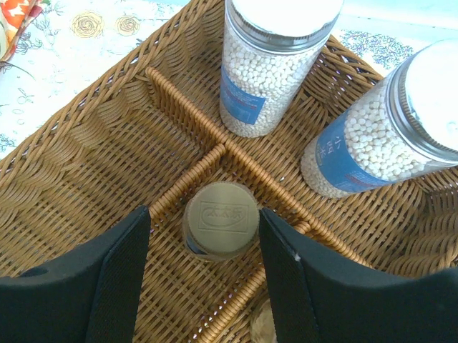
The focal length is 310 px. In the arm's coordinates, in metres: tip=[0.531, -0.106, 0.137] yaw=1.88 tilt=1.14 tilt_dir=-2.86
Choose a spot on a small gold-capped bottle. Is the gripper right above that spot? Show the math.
Small gold-capped bottle: at (220, 221)
Spot straight below the gripper: (205, 213)
Error right in the picture ≈ 0.005 m
Error up in the picture ≈ -0.006 m
Picture right, in the arm's axes = (cos(yaw), sin(yaw)) = (cos(1.88), sin(1.88)) = (-0.304, 0.953)
Picture up, in the arm's axes = (-sin(yaw), cos(yaw)) = (-0.953, -0.304)
Move = error right * picture right + error up * picture up = 0.005 * (-0.304, 0.953) + (-0.006) * (-0.953, -0.304) = (0.004, 0.007) m
Goal = tip + move = (0.531, -0.106) + (0.004, 0.007) = (0.535, -0.099) m
Distance to move = sqrt(0.004^2 + 0.007^2) = 0.008 m
Lined up (within 0.02 m)? 0.008 < 0.02, so yes
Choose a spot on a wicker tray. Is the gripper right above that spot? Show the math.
Wicker tray: at (69, 163)
Spot straight below the gripper: (205, 213)
Error right in the picture ≈ -0.113 m
Error up in the picture ≈ 0.056 m
Picture right, in the arm's axes = (cos(yaw), sin(yaw)) = (cos(1.88), sin(1.88)) = (-0.304, 0.953)
Picture up, in the arm's axes = (-sin(yaw), cos(yaw)) = (-0.953, -0.304)
Move = error right * picture right + error up * picture up = -0.113 * (-0.304, 0.953) + 0.056 * (-0.953, -0.304) = (-0.019, -0.125) m
Goal = tip + move = (0.531, -0.106) + (-0.019, -0.125) = (0.512, -0.231) m
Distance to move = sqrt((-0.019)^2 + (-0.125)^2) = 0.126 m
Lined up (within 0.02 m)? 0.126 >= 0.02, so no
